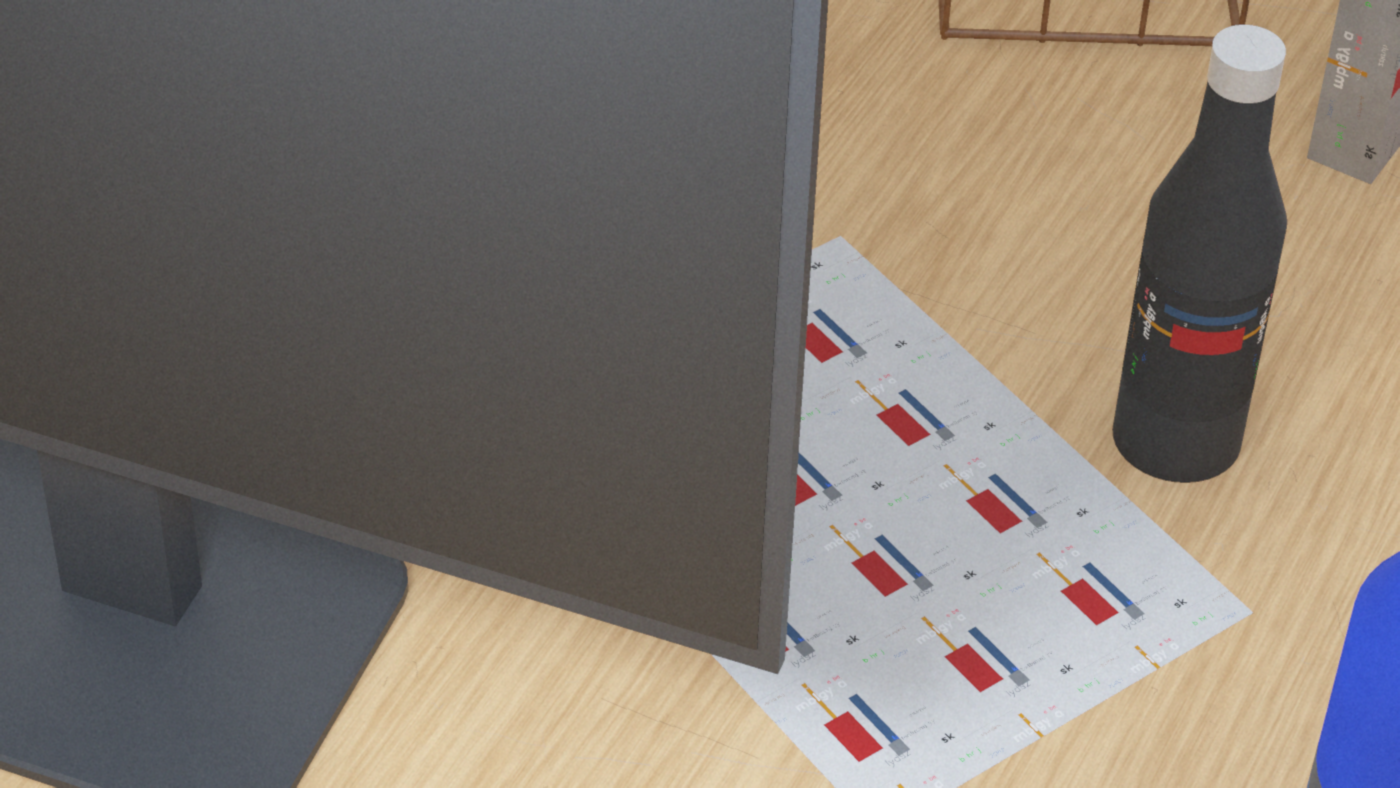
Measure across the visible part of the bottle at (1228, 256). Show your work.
Real size ~ 5.9 cm
Endpoints: (1143, 242), (1278, 265)
Size in the image = sqrt((1278 - 1143)**2 + (265 - 242)**2) = 137 px
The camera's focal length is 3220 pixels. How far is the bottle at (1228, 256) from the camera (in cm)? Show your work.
Depth = focal length * real size / size in the image = 3220 * 5.9 / 137 = 138.7 cm
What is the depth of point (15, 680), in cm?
136.1
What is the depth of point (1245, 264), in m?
1.38
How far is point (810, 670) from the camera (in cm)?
138.8
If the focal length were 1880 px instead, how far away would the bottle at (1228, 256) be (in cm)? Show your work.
Depth = focal length * real size / size in the image = 1880 * 5.9 / 137 = 81.0 cm
